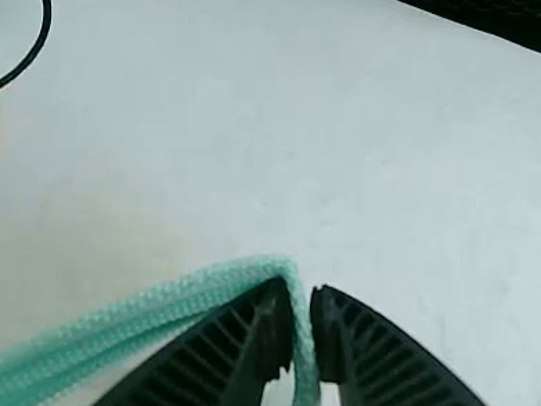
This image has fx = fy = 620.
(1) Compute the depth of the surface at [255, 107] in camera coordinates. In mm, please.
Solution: The depth is 337 mm.
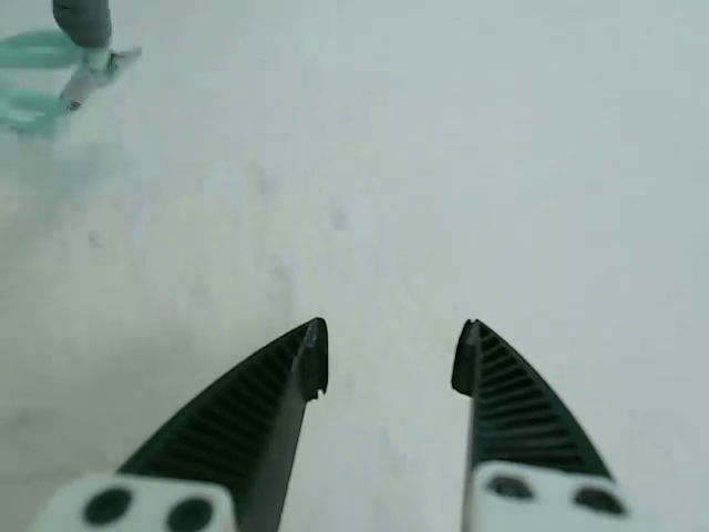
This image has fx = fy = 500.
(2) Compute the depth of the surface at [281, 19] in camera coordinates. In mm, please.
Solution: The depth is 270 mm.
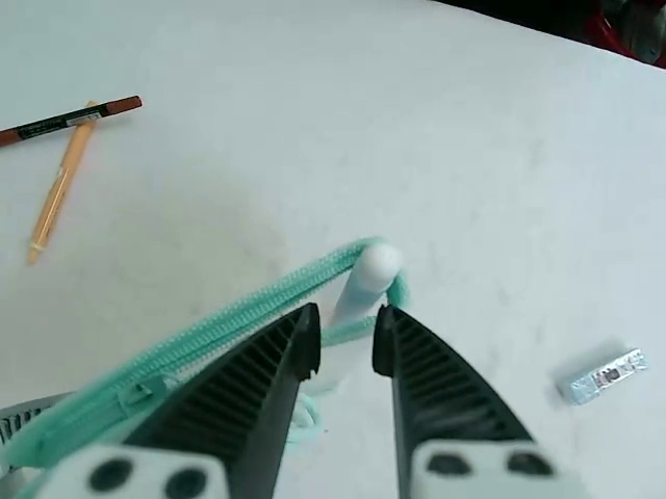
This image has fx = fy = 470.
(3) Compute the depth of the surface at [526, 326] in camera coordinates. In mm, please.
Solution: The depth is 350 mm.
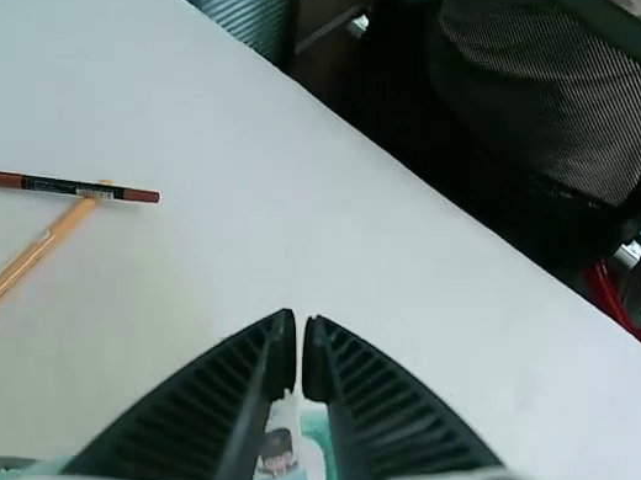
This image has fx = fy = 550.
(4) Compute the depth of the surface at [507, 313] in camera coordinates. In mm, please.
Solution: The depth is 473 mm.
